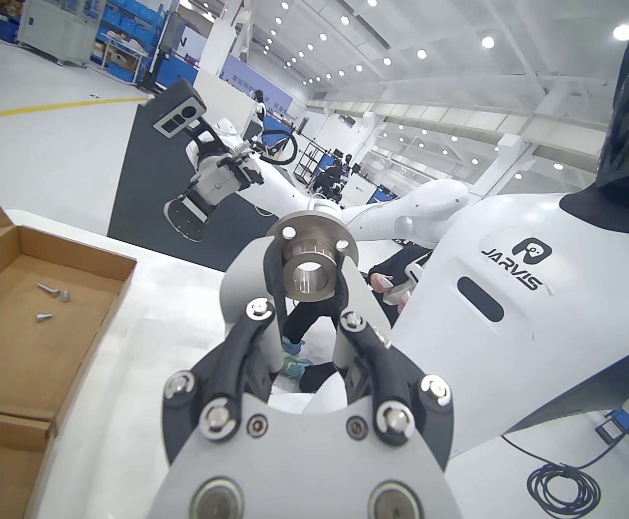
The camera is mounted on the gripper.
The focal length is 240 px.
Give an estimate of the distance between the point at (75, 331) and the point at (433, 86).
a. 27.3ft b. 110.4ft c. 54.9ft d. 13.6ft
a

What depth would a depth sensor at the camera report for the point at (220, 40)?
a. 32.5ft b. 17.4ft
b

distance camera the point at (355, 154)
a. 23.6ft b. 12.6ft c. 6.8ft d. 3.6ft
a

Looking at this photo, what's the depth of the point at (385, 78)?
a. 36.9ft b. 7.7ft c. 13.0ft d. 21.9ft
d

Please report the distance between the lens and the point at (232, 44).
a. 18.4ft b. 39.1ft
a

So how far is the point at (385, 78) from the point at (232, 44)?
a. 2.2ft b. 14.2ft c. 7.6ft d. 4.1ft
b

